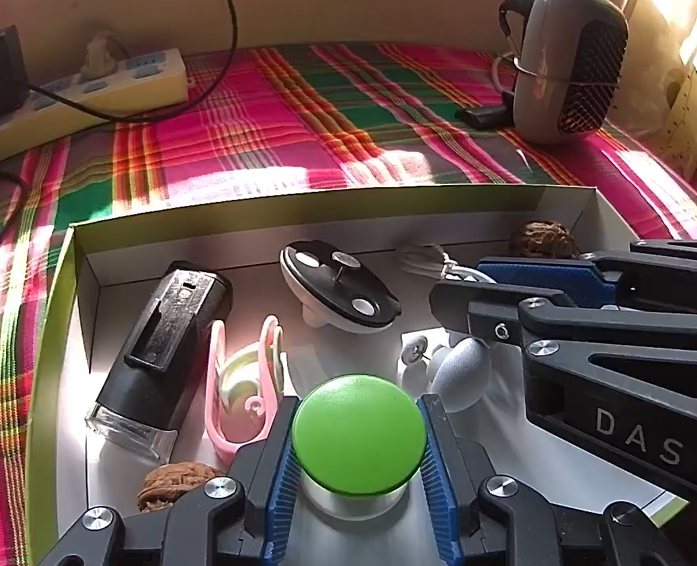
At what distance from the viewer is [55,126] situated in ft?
0.77

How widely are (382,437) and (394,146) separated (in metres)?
0.20

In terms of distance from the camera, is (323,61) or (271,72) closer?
(271,72)

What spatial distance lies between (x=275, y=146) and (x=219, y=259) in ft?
0.36

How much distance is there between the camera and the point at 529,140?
28.8 cm

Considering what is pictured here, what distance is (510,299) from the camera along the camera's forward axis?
12.1cm

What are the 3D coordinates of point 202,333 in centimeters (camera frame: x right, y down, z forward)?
(-4.7, 1.6, 12.7)

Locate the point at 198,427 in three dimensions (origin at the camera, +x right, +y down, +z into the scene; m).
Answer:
(-0.049, 0.046, 0.122)

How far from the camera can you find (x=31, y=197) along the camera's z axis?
0.638 feet

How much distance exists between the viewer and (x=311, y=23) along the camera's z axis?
1.270 ft

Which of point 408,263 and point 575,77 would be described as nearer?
point 408,263

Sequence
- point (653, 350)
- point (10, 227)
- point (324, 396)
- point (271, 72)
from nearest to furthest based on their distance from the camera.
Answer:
point (653, 350)
point (324, 396)
point (10, 227)
point (271, 72)

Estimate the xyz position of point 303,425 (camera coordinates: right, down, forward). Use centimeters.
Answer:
(-1.1, 3.5, 9.8)

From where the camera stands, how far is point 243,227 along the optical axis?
15.3 cm

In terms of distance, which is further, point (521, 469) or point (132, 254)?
point (132, 254)

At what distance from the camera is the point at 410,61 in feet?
1.28

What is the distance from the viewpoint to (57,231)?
17.5 cm

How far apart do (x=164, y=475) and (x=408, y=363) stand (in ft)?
0.29

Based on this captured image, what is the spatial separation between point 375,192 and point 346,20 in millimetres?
352

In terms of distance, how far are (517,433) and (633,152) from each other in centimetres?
36.1

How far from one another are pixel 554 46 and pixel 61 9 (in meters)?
0.42

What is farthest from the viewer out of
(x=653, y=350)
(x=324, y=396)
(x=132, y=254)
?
(x=132, y=254)

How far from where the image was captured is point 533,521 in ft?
0.21
